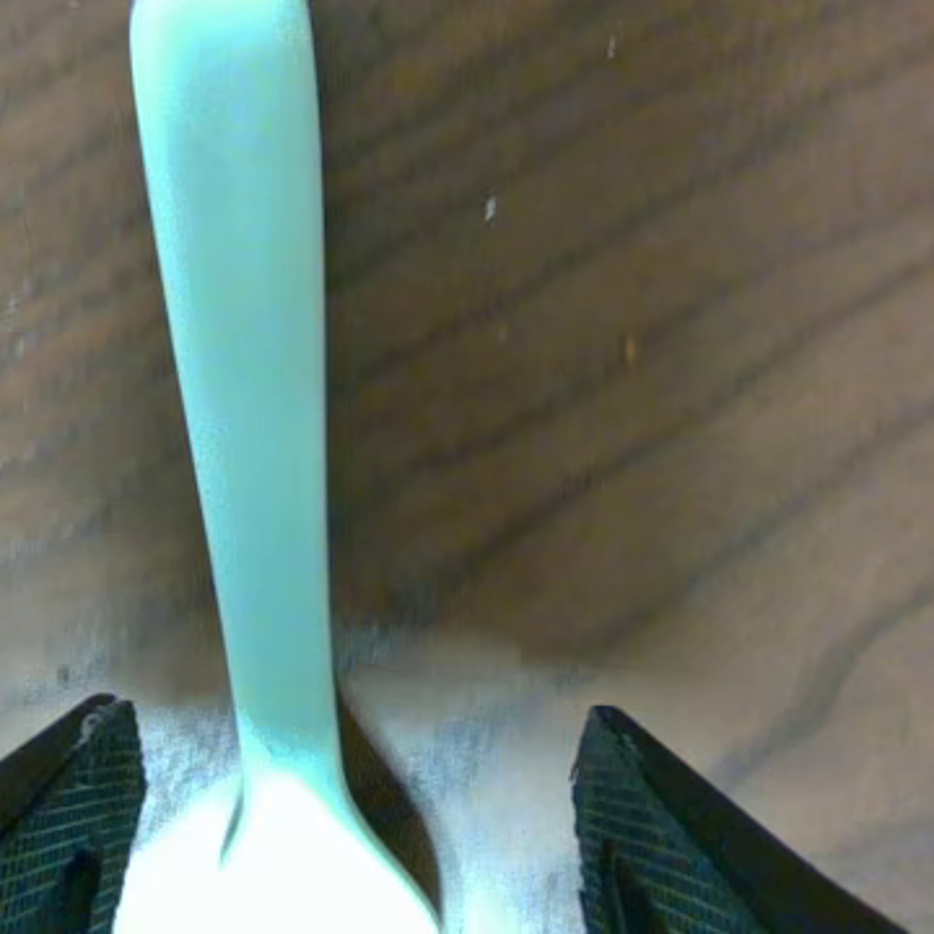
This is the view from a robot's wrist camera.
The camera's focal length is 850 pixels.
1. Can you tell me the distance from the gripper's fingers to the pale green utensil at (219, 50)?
0.087 m
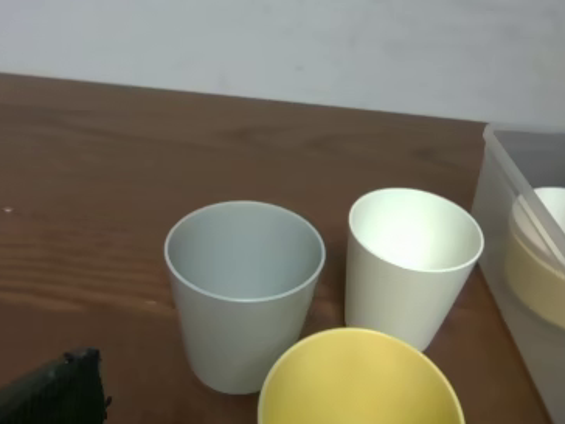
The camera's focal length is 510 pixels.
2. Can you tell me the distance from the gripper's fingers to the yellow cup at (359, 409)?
0.146 m
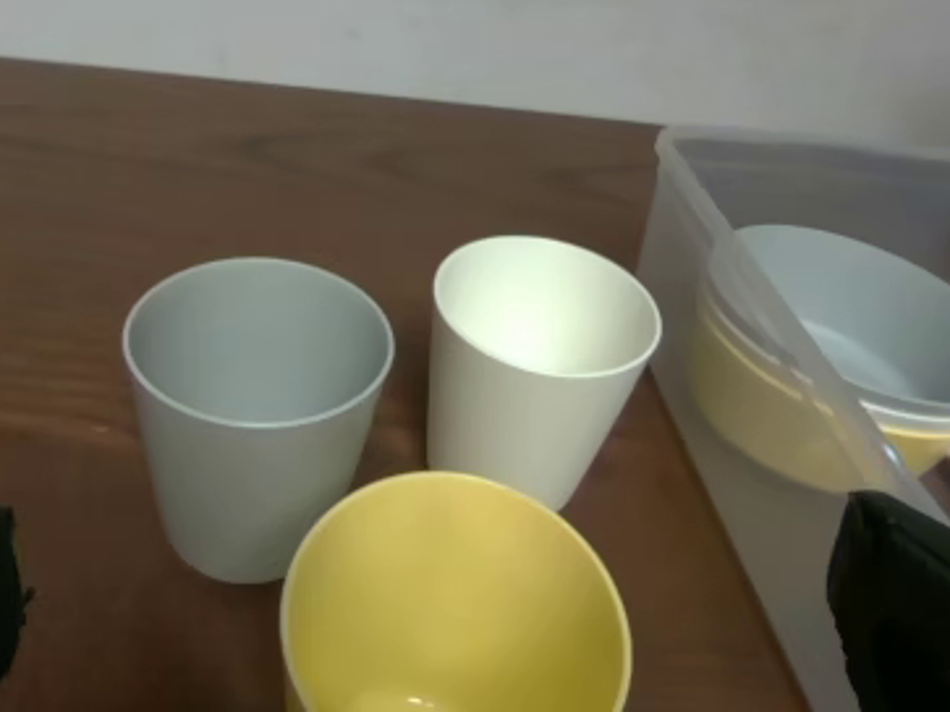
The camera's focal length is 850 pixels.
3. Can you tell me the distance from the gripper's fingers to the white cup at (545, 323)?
0.233 m
